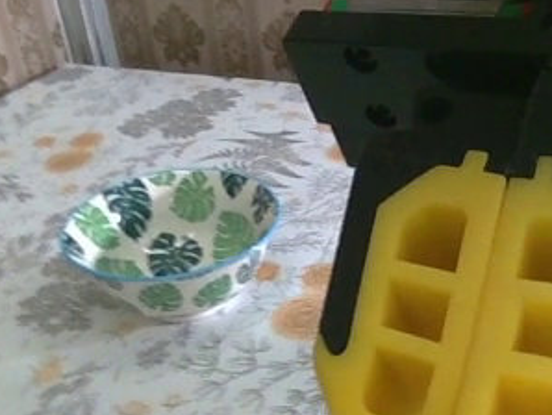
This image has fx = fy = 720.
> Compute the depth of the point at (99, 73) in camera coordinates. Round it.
Around 0.82 m.
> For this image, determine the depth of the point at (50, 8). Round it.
Around 0.85 m.
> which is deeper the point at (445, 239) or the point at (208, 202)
The point at (208, 202).
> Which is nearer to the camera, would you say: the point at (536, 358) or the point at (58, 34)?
The point at (536, 358).
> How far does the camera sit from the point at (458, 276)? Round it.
Around 0.11 m.
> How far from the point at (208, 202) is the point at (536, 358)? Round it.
Around 0.38 m.
